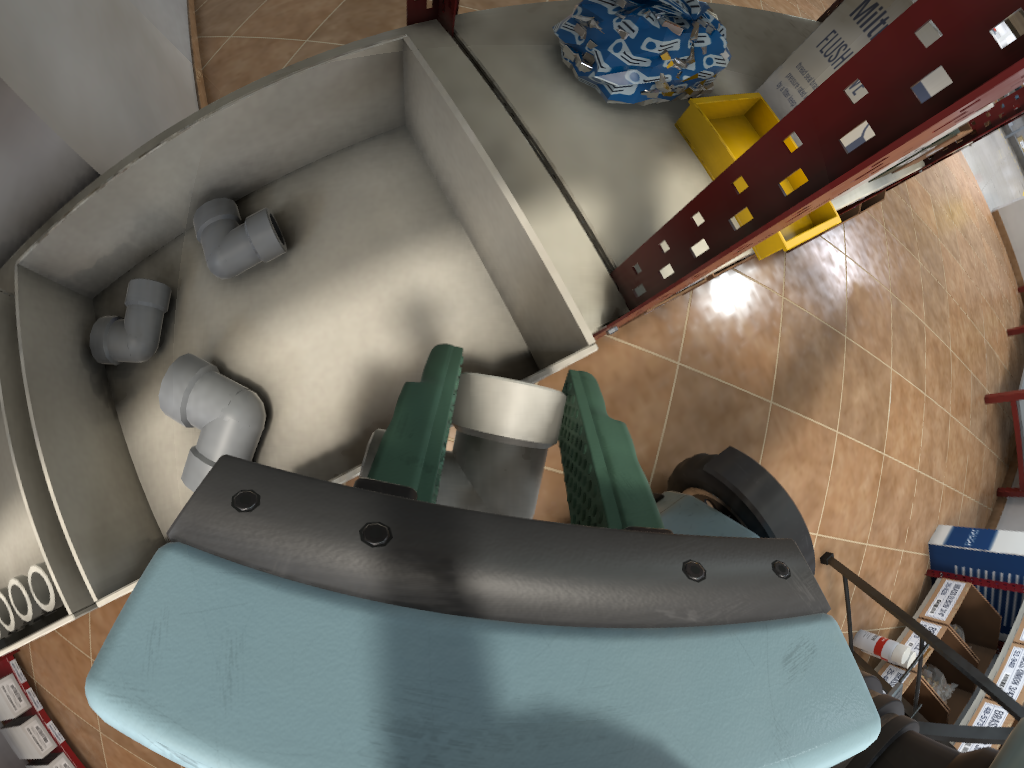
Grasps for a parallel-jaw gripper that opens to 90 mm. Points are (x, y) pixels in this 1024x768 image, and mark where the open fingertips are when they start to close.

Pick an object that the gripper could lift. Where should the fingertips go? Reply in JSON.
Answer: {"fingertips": [[202, 272], [300, 232]]}

